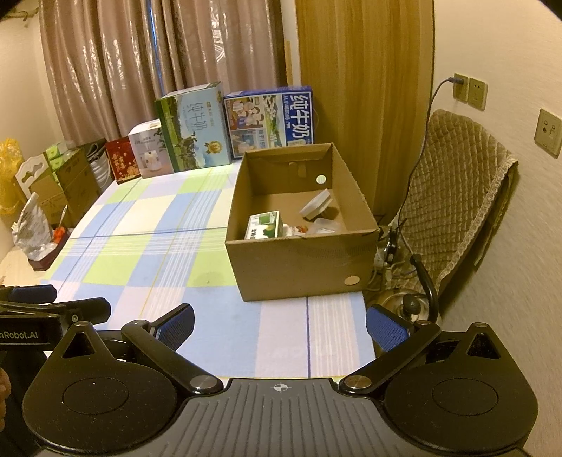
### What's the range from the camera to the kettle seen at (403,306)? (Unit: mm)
519 millimetres

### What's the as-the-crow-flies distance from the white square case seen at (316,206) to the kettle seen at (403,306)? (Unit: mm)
289 millimetres

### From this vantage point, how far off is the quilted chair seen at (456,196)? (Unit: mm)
645 millimetres

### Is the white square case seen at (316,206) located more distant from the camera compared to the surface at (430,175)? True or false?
false

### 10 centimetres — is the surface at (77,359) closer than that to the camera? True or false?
true

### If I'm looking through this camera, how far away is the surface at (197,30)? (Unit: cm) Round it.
117 centimetres

